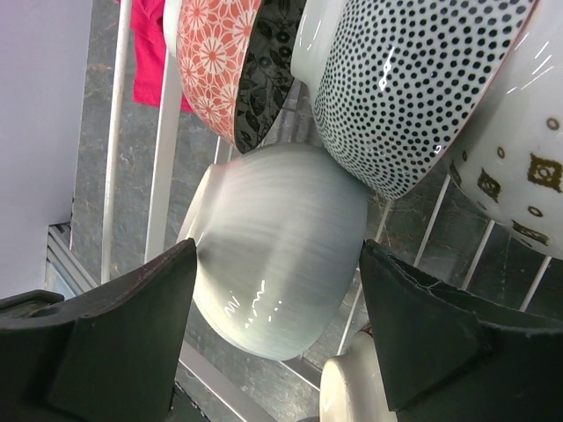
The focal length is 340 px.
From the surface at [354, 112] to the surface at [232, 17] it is 2.1 inches.
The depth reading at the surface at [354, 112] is 4.4 inches.
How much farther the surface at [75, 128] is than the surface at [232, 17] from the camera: 17.9 inches.
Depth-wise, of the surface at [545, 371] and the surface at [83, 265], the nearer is the surface at [545, 371].
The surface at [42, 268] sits 26.3 inches from the camera.
